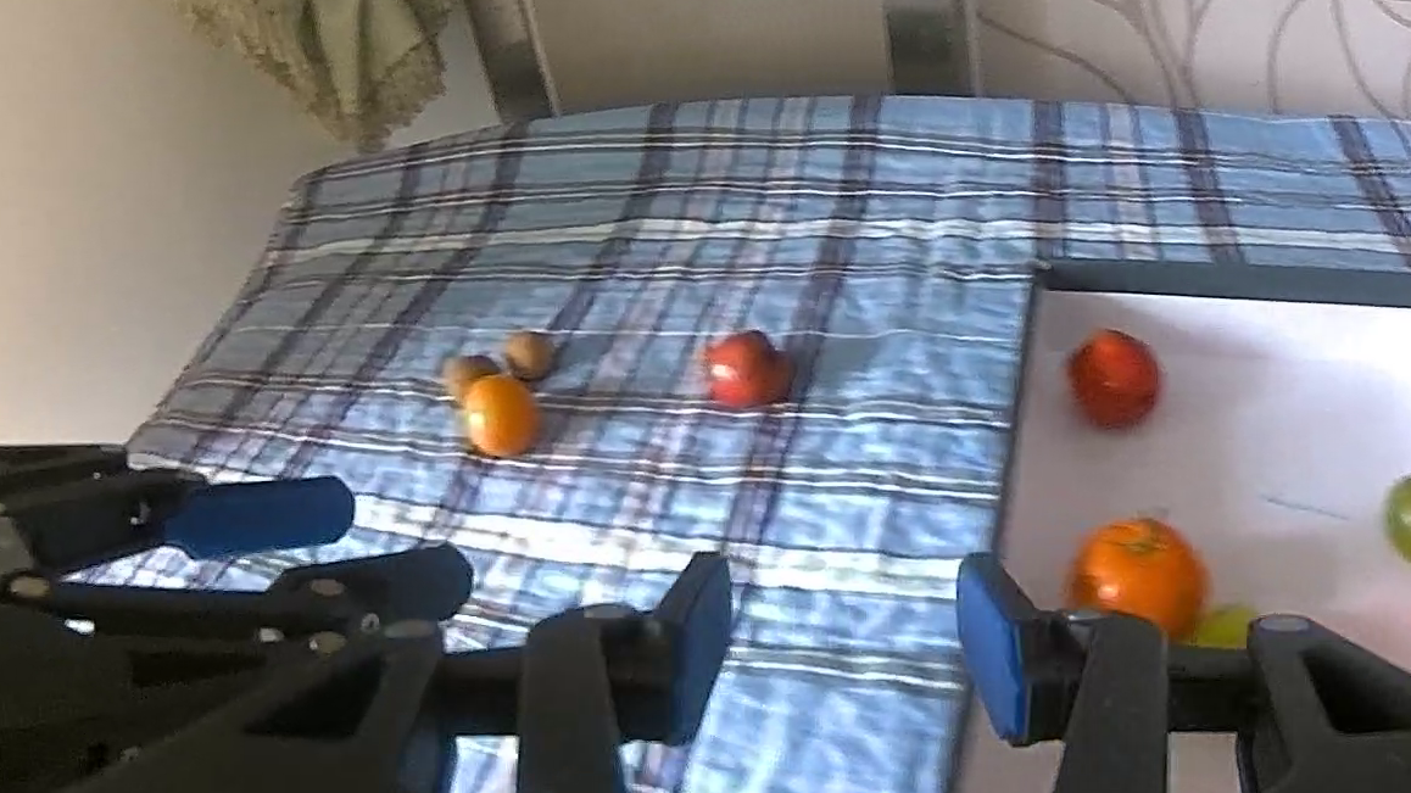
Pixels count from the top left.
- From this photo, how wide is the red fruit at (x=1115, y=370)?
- About 3.4 cm across.
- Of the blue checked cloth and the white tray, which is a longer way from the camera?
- I think the blue checked cloth.
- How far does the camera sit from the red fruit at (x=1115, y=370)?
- That's 30.5 cm.
